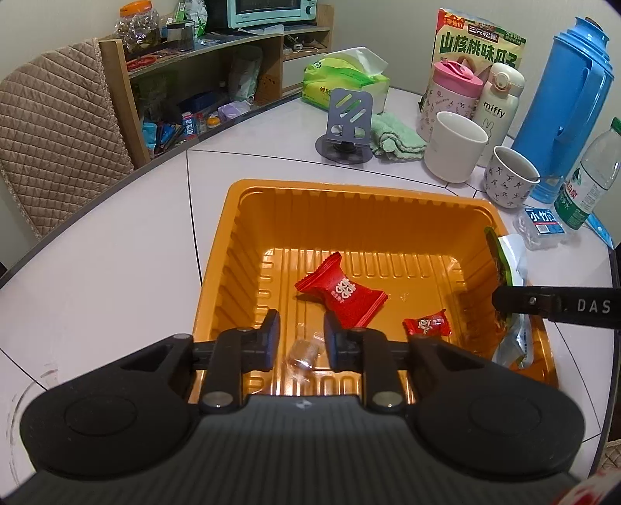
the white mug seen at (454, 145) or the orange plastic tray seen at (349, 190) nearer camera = the orange plastic tray
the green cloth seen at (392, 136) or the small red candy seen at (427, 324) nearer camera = the small red candy
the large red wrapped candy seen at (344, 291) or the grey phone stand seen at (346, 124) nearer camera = the large red wrapped candy
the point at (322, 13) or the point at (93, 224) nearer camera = the point at (93, 224)
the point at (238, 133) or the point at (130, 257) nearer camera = the point at (130, 257)
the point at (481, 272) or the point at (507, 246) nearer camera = the point at (507, 246)
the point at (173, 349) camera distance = 8 cm
